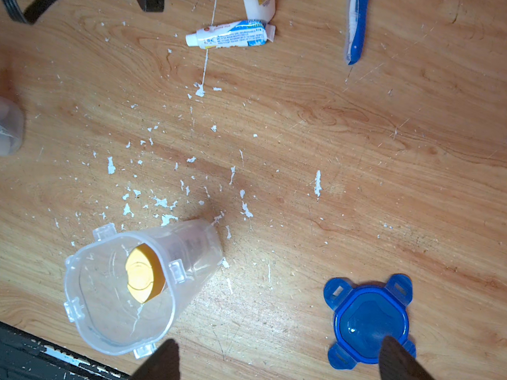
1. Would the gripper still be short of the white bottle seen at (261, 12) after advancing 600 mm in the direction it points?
Nope
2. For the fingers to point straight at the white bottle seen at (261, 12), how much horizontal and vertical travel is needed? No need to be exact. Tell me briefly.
Jog 23 mm left and 139 mm up.
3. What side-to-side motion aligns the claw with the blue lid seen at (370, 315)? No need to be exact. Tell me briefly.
104 mm right, approximately.
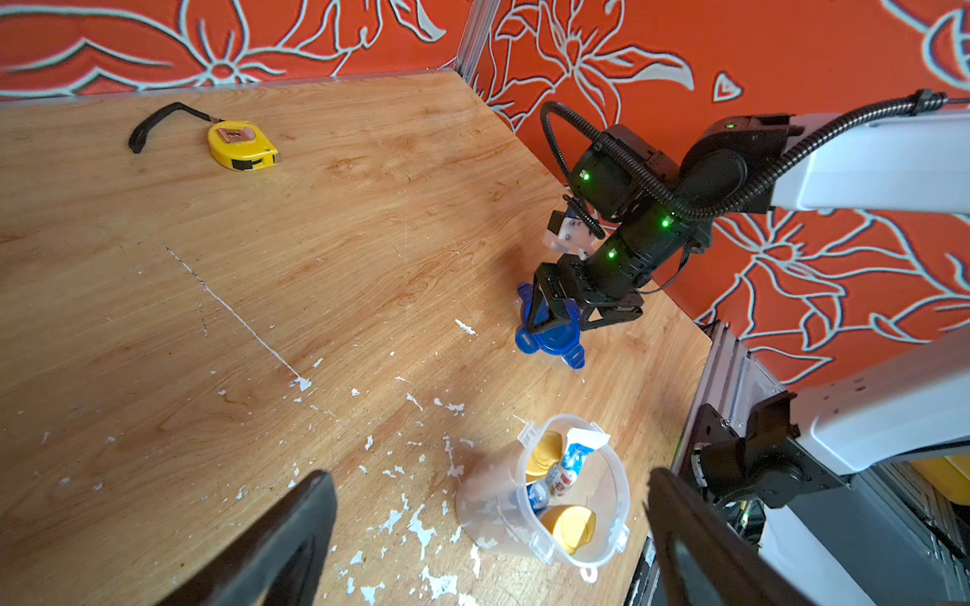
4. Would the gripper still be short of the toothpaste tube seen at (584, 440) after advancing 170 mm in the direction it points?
Nope
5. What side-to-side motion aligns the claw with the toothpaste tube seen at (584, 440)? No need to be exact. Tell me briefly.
63 mm right, approximately.
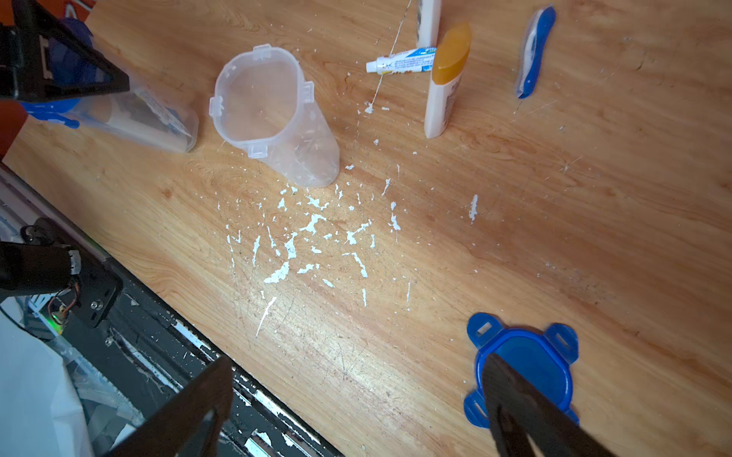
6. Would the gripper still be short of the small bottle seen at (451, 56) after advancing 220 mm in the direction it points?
Nope
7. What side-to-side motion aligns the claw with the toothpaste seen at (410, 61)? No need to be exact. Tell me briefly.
61 mm right, approximately.
